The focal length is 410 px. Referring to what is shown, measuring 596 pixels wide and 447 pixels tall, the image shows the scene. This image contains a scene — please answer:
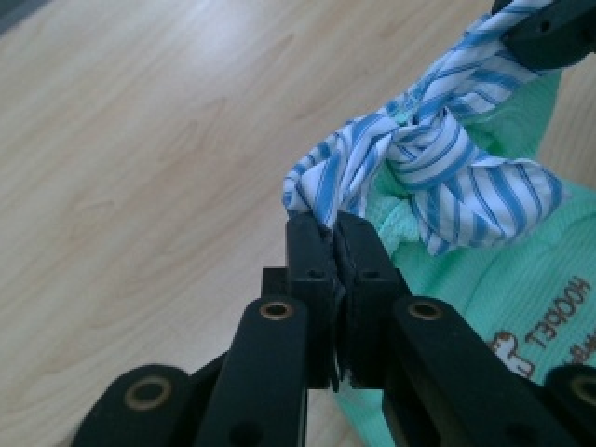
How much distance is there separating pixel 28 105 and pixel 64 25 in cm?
7.7

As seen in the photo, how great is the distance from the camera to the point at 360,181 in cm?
9.5

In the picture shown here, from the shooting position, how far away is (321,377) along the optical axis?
0.256ft

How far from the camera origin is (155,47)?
0.948 ft

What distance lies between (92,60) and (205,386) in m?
0.298

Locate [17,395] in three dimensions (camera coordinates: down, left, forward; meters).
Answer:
(0.086, 0.140, 0.196)

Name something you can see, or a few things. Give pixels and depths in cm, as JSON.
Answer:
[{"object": "blue-striped cloth strip", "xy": [436, 155], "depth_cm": 10.5}]

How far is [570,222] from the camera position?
21.2 centimetres

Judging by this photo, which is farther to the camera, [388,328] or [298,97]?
[298,97]

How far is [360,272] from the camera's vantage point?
0.075m

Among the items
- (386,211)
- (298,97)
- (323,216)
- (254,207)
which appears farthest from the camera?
(298,97)

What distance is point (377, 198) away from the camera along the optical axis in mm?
125

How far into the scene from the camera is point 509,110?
0.464 ft

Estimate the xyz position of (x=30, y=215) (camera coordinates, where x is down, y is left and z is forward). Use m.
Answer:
(-0.005, 0.162, 0.237)

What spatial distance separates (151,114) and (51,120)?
7.0cm

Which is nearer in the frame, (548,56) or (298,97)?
(548,56)

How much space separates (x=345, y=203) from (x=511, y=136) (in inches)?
3.64

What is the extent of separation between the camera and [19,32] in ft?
0.990
